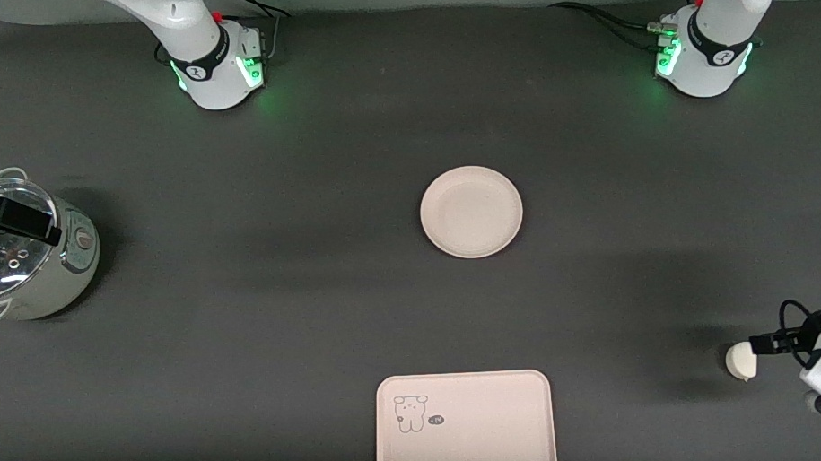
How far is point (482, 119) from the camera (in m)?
1.215
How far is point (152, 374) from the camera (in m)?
1.070
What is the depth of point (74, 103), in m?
1.290
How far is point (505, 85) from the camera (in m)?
1.245
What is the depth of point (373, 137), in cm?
122.5
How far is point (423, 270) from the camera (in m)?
1.118
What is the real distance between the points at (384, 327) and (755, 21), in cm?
87.1
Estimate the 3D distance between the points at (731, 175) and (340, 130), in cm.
80.0
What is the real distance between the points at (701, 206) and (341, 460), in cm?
82.3
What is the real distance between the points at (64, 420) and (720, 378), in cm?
116.5
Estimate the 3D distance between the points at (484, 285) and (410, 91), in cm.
46.1
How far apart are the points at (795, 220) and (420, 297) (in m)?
0.730
